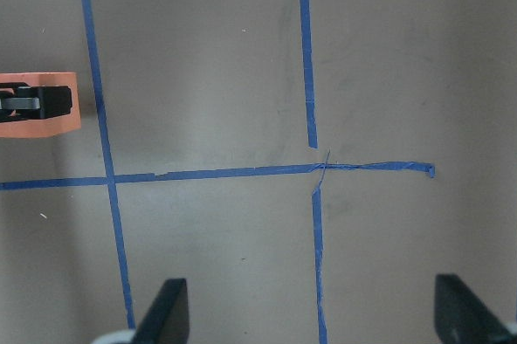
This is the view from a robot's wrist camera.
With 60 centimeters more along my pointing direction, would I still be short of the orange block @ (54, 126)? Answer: No
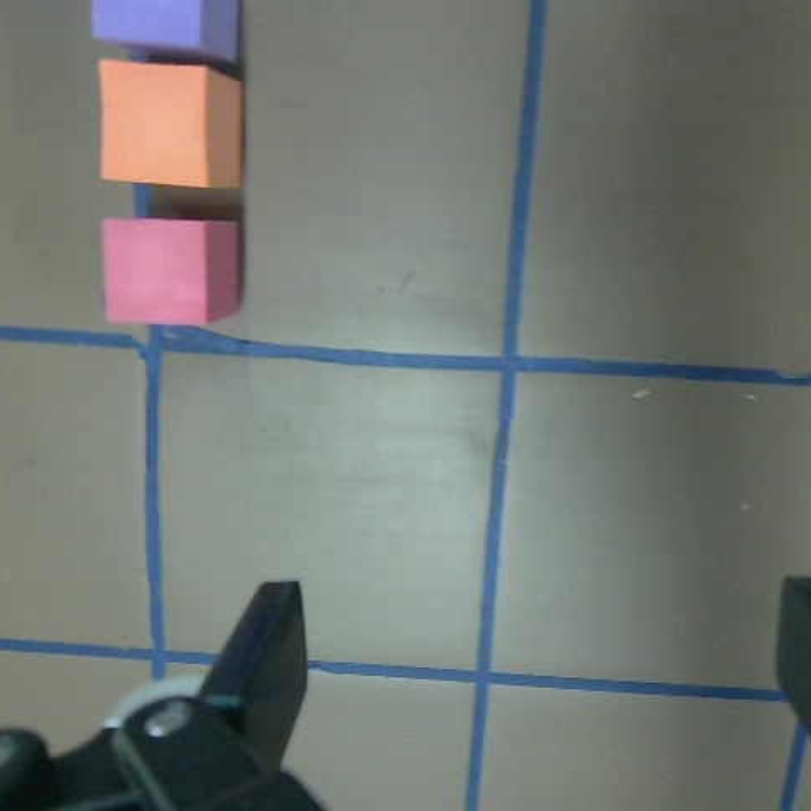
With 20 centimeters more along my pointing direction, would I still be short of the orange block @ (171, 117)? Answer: Yes
